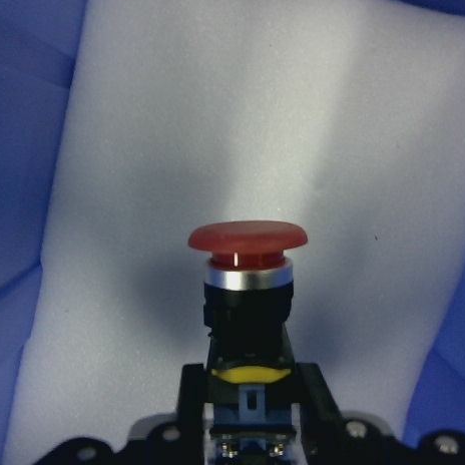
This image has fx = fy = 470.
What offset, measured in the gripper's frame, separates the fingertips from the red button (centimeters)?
0.3 cm left, 5.2 cm up and 0.2 cm back.
